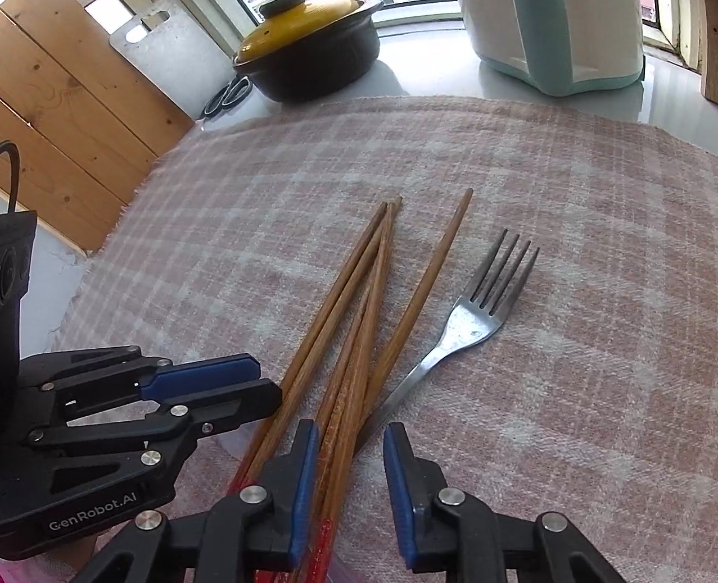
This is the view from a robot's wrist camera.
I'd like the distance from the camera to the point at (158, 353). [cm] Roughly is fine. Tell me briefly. Close to 23 cm.
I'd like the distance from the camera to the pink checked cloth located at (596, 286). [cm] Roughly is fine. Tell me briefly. Close to 14 cm.
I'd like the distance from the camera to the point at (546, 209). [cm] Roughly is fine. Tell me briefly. Close to 17 cm.
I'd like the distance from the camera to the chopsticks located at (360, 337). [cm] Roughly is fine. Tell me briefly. Close to 16 cm.
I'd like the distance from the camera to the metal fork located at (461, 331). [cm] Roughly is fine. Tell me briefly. Close to 15 cm.
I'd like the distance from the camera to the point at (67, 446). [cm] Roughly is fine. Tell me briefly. Close to 8 cm.
